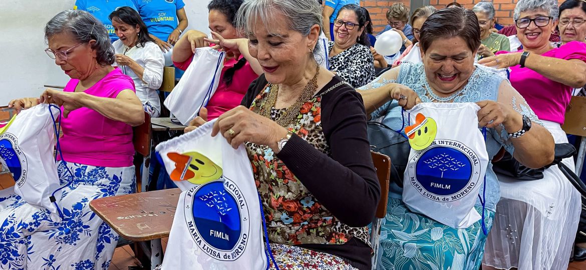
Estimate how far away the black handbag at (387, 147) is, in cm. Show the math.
Edge pixels: (367, 122), (402, 184)
Physical size: about 31.0 cm
Apparent size = sqrt((402 - 367)^2 + (184 - 122)^2) = 71 px
Focal length: about 480 px
Distance = focal length * physical size / apparent size = 480 * 31.0 / 71 = 209.6 cm
